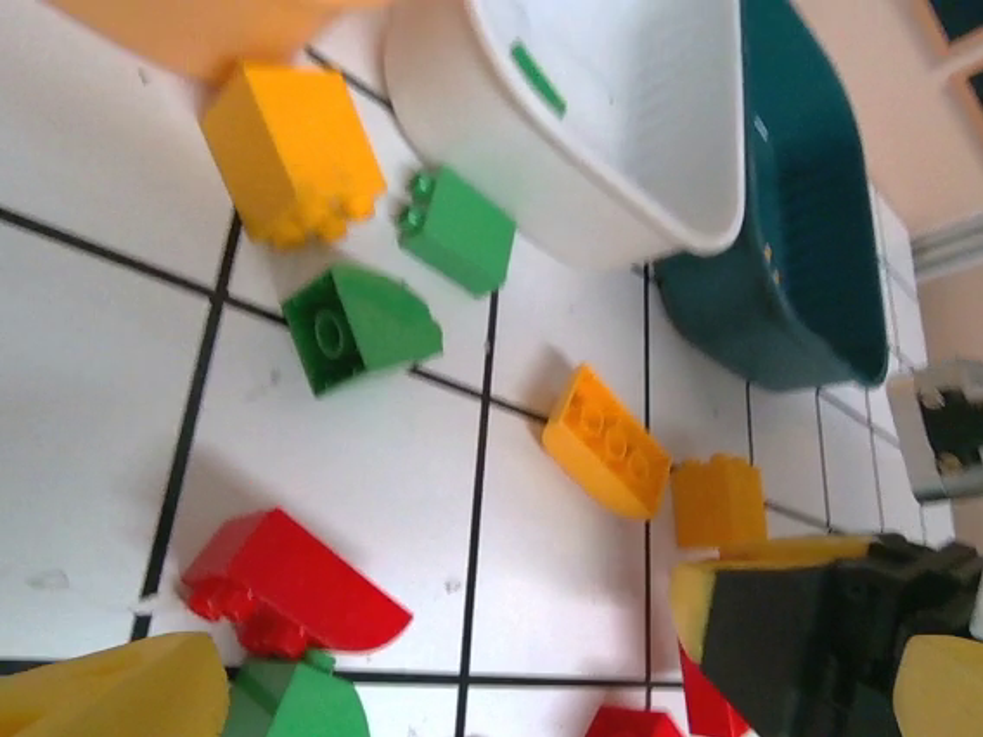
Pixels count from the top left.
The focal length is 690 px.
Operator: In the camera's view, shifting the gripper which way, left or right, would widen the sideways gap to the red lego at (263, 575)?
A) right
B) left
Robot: A
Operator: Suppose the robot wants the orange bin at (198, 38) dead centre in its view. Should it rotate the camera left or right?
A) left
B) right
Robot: A
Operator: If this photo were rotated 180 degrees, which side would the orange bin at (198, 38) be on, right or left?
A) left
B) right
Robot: B
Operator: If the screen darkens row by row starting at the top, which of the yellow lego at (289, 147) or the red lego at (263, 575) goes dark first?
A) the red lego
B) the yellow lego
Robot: B
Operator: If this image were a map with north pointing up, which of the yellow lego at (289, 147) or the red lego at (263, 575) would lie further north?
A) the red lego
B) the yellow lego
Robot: B
